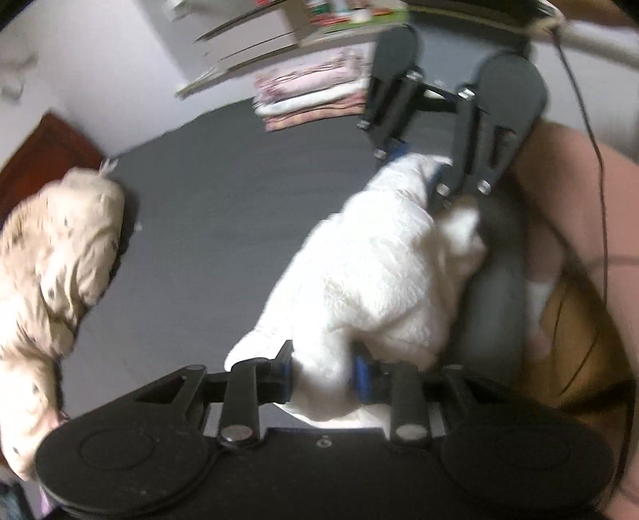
The depth of the spot at [362, 506] is four centimetres.
The photo places the white garment @ [372, 275] at a depth of sixteen centimetres.
The vector from the grey bed @ [223, 208] to the spot at [232, 122] has a length of forty-two centimetres.
